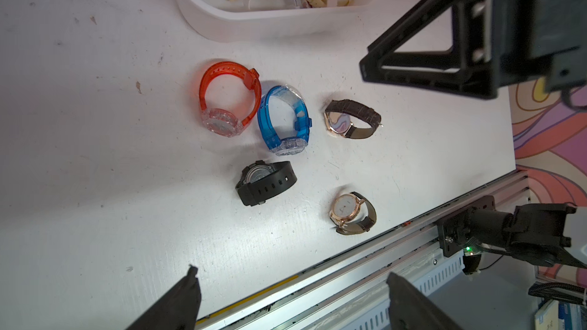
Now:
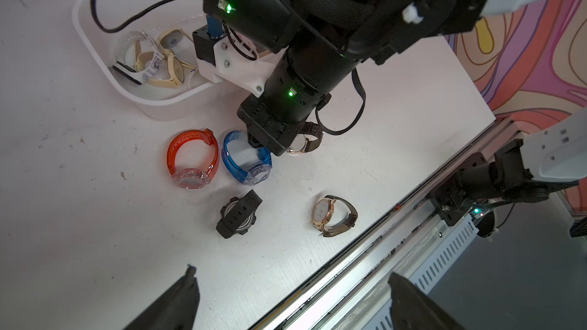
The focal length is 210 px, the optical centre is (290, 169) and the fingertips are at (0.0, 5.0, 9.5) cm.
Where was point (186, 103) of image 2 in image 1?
[239, 25]
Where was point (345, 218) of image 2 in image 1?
[360, 219]
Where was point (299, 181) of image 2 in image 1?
[329, 165]
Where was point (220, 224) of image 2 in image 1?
[244, 188]
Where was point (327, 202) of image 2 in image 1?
[353, 199]
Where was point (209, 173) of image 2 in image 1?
[244, 124]
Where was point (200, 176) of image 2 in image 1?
[235, 124]
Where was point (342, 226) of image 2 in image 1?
[357, 227]
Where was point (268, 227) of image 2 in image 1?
[286, 204]
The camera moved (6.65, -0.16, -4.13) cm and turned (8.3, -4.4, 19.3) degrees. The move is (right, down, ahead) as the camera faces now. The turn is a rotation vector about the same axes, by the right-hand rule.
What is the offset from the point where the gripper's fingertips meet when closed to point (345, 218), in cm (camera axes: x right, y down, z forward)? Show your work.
In image 1: (360, 219)
Lens distortion: small
Without the rotation = (360, 219) rotated by (-8.3, 4.4, -19.3) degrees = (400, 223)
Parallax in x = 400 - 345 = 55 px
Pixels from centre = 400 - 290 = 110 px
Depth = (focal length × move right - pixels from centre × move ahead) / parallax = (210 × 6.65 - 110 × (-4.13)) / 55 = (1396.5 - (-454.3)) / 55 = 1850.8 / 55 = 33.7 cm
Right of the camera ≈ 8.7 cm
Down from the camera ≈ 7.3 cm
Offset = (right, down, depth) - fingertips = (8.7, 7.3, 33.7) - (0.0, 5.0, 9.5) = (8.7, 2.3, 24.2) cm
Would closing now pinch that exact spot? no
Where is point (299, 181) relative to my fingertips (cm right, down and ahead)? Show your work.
In image 1: (329, 165)
Lens distortion: small
Without the rotation = (329, 165) rotated by (-8.3, 4.4, -19.3) degrees = (347, 179)
Parallax in x = 347 - 299 = 48 px
Pixels from centre = 347 - 290 = 57 px
Depth = (focal length × move right - pixels from centre × move ahead) / parallax = (210 × 6.65 - 57 × (-4.13)) / 48 = (1396.5 - (-235.41)) / 48 = 1631.91 / 48 = 34.0 cm
Right of the camera ≈ 1.4 cm
Down from the camera ≈ 1.8 cm
Offset = (right, down, depth) - fingertips = (1.4, 1.8, 34.0) - (0.0, 5.0, 9.5) = (1.4, -3.2, 24.5) cm
Would closing now pinch that exact spot? no
